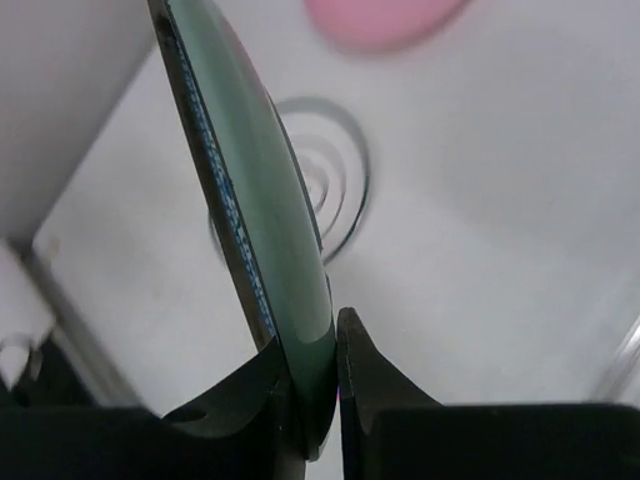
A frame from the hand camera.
Looking through the camera, the plate at pixel x=241, y=201 is about 11.3 centimetres away.
Going straight from the plate at pixel x=241, y=201 to point x=464, y=200 covers 31.8 centimetres.
In this photo, of point x=476, y=235 and point x=349, y=39, the one closer to the camera is point x=476, y=235.
Relative to the camera, point x=638, y=128 sits at a depth of 34.8 centimetres.
In this image, the depth of point x=581, y=148 is roughly 36.4 centimetres.
Checking point x=390, y=58 against point x=464, y=200, the farther from the camera turns out to be point x=390, y=58.
Measured in 3D, the distance from point x=25, y=376 to point x=638, y=128 is 69.7 centimetres.
